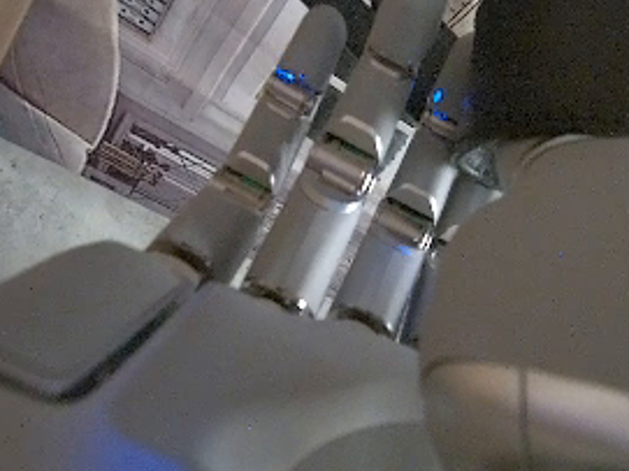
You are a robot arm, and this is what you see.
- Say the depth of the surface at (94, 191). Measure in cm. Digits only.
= 70.1
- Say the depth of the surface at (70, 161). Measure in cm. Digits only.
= 65.7
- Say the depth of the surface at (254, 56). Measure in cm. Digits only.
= 57.5
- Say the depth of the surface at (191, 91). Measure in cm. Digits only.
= 60.6
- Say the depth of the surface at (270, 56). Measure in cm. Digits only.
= 57.3
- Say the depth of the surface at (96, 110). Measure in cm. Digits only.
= 61.5
